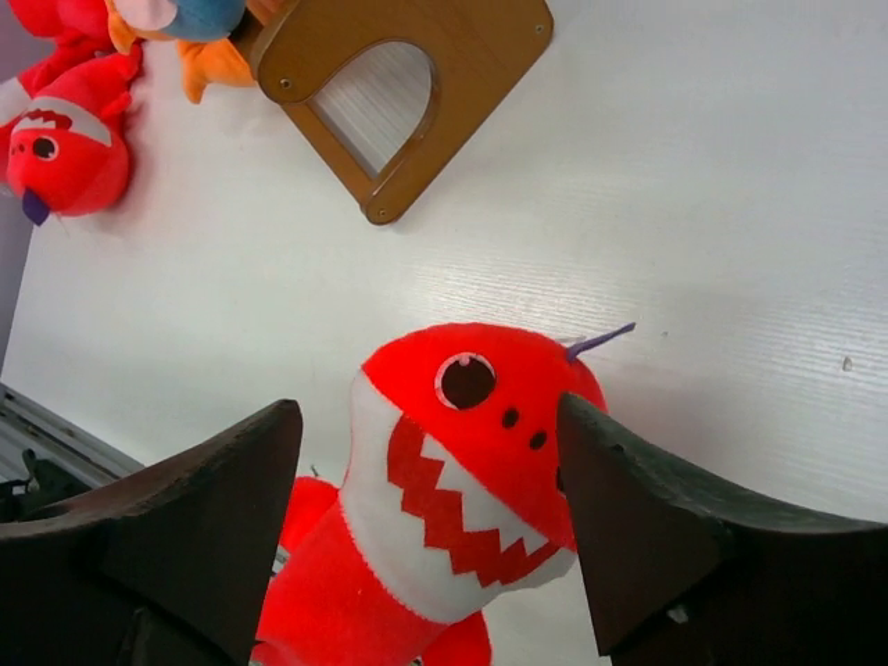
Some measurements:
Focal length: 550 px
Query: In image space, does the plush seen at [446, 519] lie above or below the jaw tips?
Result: below
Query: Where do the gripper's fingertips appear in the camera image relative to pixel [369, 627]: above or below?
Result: above
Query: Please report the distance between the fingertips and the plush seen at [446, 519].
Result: 5.8 cm
